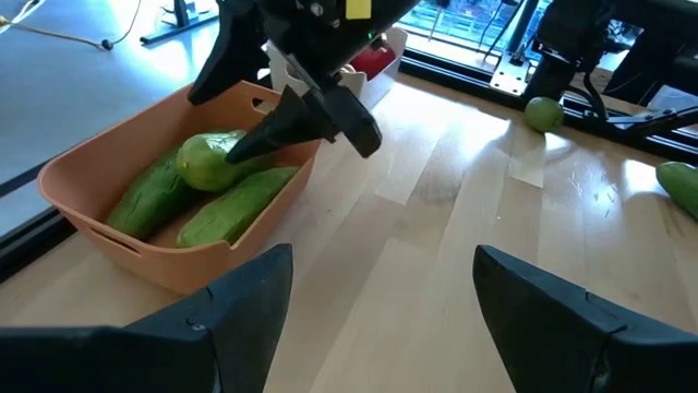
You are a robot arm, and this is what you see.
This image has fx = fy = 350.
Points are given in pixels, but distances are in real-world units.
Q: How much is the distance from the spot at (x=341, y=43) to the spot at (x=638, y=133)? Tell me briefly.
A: Roughly 51.2 cm.
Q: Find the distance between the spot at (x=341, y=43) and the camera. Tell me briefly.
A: Close to 24.6 cm.
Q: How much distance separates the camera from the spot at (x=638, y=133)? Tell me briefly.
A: Around 51.9 cm.
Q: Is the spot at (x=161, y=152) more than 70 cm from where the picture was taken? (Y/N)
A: N
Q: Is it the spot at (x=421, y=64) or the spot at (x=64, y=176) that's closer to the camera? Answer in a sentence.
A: The spot at (x=64, y=176) is closer.
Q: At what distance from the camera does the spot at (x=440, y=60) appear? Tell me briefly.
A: Approximately 63.6 cm.
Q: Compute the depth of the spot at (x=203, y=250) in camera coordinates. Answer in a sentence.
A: The camera is 22.0 cm from the spot at (x=203, y=250).
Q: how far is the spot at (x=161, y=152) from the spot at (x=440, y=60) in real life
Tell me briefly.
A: Estimated: 50.1 cm.
